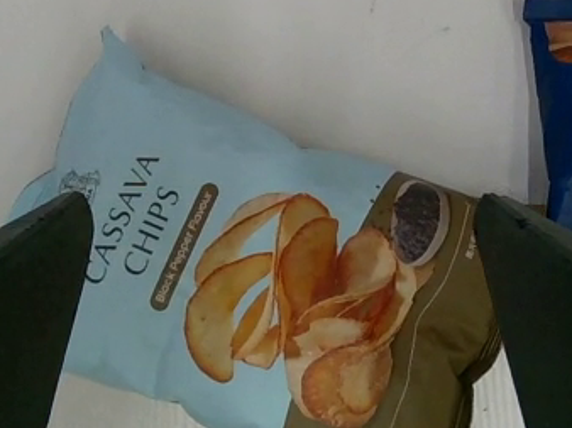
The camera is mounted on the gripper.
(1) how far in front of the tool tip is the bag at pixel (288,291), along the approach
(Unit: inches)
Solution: approx. 2.2 inches
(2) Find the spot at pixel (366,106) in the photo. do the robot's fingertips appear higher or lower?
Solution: lower
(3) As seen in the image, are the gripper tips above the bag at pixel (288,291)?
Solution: yes
